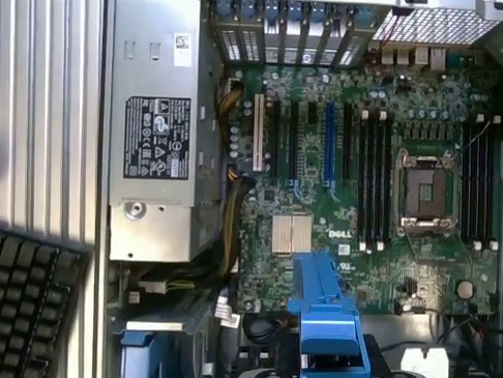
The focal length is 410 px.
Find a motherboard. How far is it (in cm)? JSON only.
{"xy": [371, 163], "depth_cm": 47.6}
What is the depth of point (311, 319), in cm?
11.7
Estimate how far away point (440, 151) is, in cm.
48.3
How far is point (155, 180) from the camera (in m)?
0.318
